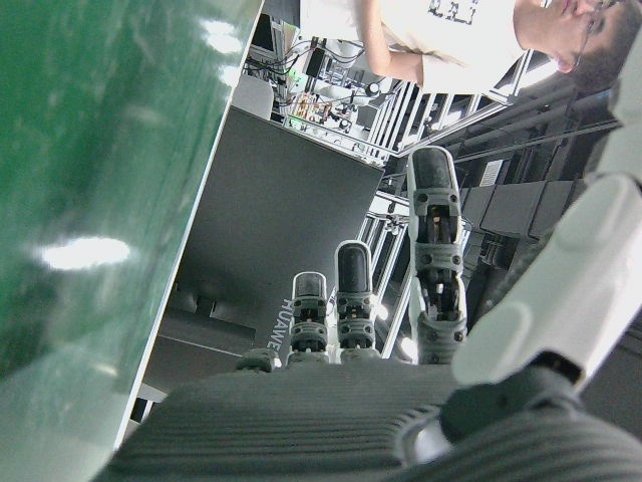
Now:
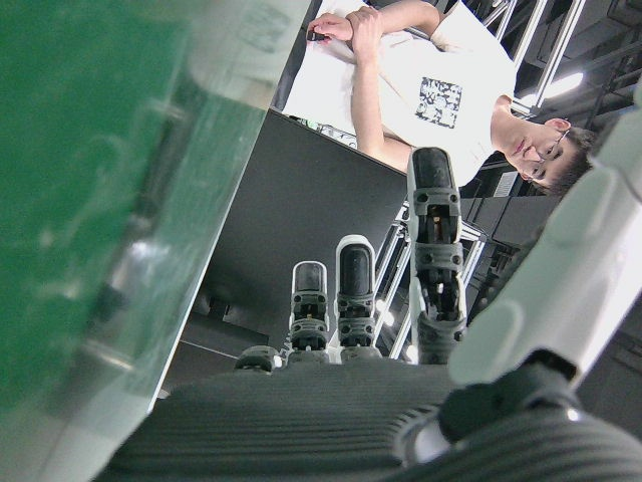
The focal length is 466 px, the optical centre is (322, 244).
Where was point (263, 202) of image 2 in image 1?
[242, 200]
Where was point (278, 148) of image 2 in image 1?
[253, 147]
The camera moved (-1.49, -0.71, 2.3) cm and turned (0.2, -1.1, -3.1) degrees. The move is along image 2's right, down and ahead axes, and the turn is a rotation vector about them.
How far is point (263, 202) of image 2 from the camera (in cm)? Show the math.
Same point in image 1: (242, 200)
Lens distortion: small
Without the rotation = (242, 200) rotated by (-0.2, 1.1, 3.1) degrees = (254, 198)
Shift in x = 254 - 263 = -9 px, too small to triangulate
Depth by eye ≈ 54.4 cm
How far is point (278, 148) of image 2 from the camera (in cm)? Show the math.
Same point in image 1: (253, 147)
Lens distortion: small
Without the rotation = (253, 147) rotated by (-0.2, 1.1, 3.1) degrees = (267, 146)
Shift in x = 267 - 278 = -11 px
Pixels from centre = 267 - 322 = -55 px
Depth = (focal length * move right - pixels from centre * move ahead) / shift = (466 * (-1.49) - (-55) * 2.3) / (-11) = (-694.34 - (-126.5)) / (-11) = -567.84 / (-11) = 51.6 cm
